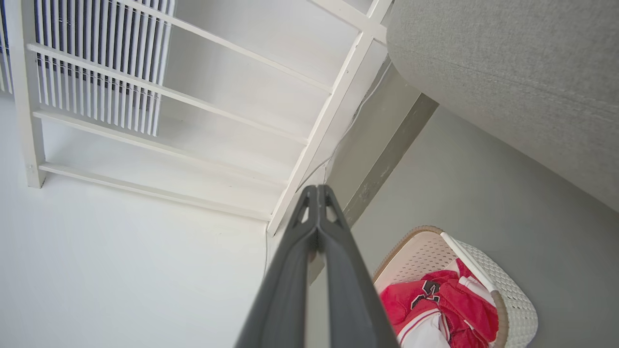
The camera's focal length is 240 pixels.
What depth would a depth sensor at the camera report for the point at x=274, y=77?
approximately 0.93 meters
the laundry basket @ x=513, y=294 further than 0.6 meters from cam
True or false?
false
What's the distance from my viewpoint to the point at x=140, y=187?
approximately 0.87 meters
